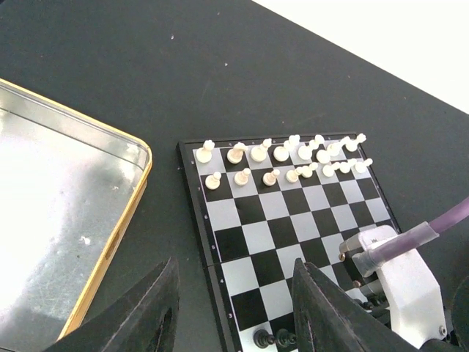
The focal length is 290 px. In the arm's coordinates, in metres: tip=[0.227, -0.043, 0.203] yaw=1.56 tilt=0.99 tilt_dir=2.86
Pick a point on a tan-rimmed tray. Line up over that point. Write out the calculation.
Tan-rimmed tray: pixel (74, 172)
Going straight down, the gripper lands at: (157, 309)
Gap right in the picture ≈ -0.097 m
Gap up in the picture ≈ 0.119 m
Picture right, in the arm's axes = (cos(yaw), sin(yaw)) = (cos(1.56), sin(1.56)) = (0.011, 1.000)
Picture up, in the arm's axes = (-sin(yaw), cos(yaw)) = (-1.000, 0.011)
Move = gap right * picture right + gap up * picture up = -0.097 * (0.011, 1.000) + 0.119 * (-1.000, 0.011) = (-0.120, -0.096) m
New position = tip + move = (0.227, -0.043) + (-0.120, -0.096) = (0.107, -0.139) m
Length of the move = sqrt((-0.120)^2 + (-0.096)^2) = 0.154 m
Already lined up (within 0.02 m)? 0.154 >= 0.02, so no
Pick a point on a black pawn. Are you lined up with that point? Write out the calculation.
Black pawn: pixel (262, 339)
Going straight down, the gripper lands at: (157, 309)
Gap right in the picture ≈ 0.095 m
Gap up in the picture ≈ -0.023 m
Picture right, in the arm's axes = (cos(yaw), sin(yaw)) = (cos(1.56), sin(1.56)) = (0.011, 1.000)
Picture up, in the arm's axes = (-sin(yaw), cos(yaw)) = (-1.000, 0.011)
Move = gap right * picture right + gap up * picture up = 0.095 * (0.011, 1.000) + (-0.023) * (-1.000, 0.011) = (0.024, 0.095) m
New position = tip + move = (0.227, -0.043) + (0.024, 0.095) = (0.251, 0.052) m
Length of the move = sqrt(0.024^2 + 0.095^2) = 0.098 m
Lined up (within 0.02 m)? 0.098 >= 0.02, so no
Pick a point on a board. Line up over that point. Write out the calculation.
Board: pixel (256, 226)
Going straight down, the gripper lands at: (157, 309)
Gap right in the picture ≈ 0.093 m
Gap up in the picture ≈ 0.084 m
Picture right, in the arm's axes = (cos(yaw), sin(yaw)) = (cos(1.56), sin(1.56)) = (0.011, 1.000)
Picture up, in the arm's axes = (-sin(yaw), cos(yaw)) = (-1.000, 0.011)
Move = gap right * picture right + gap up * picture up = 0.093 * (0.011, 1.000) + 0.084 * (-1.000, 0.011) = (-0.083, 0.094) m
New position = tip + move = (0.227, -0.043) + (-0.083, 0.094) = (0.144, 0.051) m
Length of the move = sqrt((-0.083)^2 + 0.094^2) = 0.125 m
Already lined up (within 0.02 m)? 0.125 >= 0.02, so no
